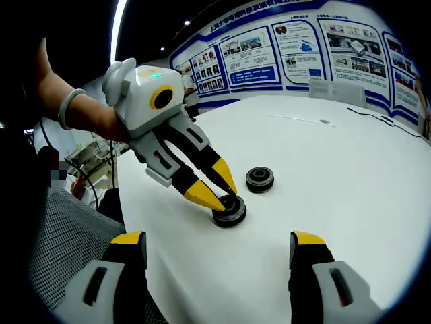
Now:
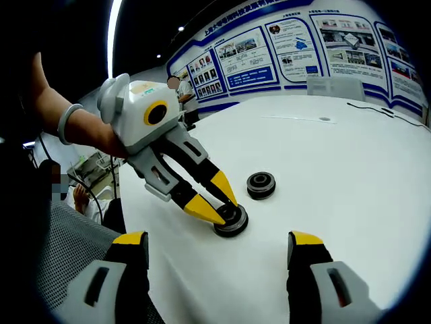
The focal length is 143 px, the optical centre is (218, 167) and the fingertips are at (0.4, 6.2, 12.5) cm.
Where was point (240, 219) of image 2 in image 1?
[238, 211]
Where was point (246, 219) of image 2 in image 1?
[245, 210]
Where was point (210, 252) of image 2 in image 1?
[207, 243]
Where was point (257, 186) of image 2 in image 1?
[256, 180]
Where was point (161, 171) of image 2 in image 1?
[164, 155]
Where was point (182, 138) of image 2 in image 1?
[185, 124]
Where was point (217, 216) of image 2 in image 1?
[217, 202]
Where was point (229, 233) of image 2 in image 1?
[227, 224]
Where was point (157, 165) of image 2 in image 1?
[159, 150]
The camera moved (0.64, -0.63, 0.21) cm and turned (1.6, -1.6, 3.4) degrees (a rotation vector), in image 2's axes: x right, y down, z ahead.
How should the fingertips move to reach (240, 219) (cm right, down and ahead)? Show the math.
Match in image 1: (238, 211)
Lens distortion: small
Corrected for the turn = (238, 211) rotated by (-1.6, 1.6, -3.4) degrees = (245, 214)
Parallax in x = 245 - 240 = 5 px, too small to triangulate
Estimated depth ~ 15.4 cm
Right of the camera ~ 2.5 cm
Down from the camera ~ 6.0 cm
Offset = (right, down, depth) - fingertips = (2.5, 6.0, 15.4) - (0.4, 6.2, 12.5) = (2.1, -0.2, 2.9) cm
Between the fingers? no
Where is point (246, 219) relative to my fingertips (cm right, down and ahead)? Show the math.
Match in image 1: (245, 210)
Lens distortion: small
Corrected for the turn = (245, 210) rotated by (-1.6, 1.6, -3.4) degrees = (252, 213)
Parallax in x = 252 - 246 = 6 px, too small to triangulate
Estimated depth ~ 16.0 cm
Right of the camera ~ 3.4 cm
Down from the camera ~ 6.2 cm
Offset = (right, down, depth) - fingertips = (3.4, 6.2, 16.0) - (0.4, 6.2, 12.5) = (3.0, 0.0, 3.5) cm
Between the fingers? no
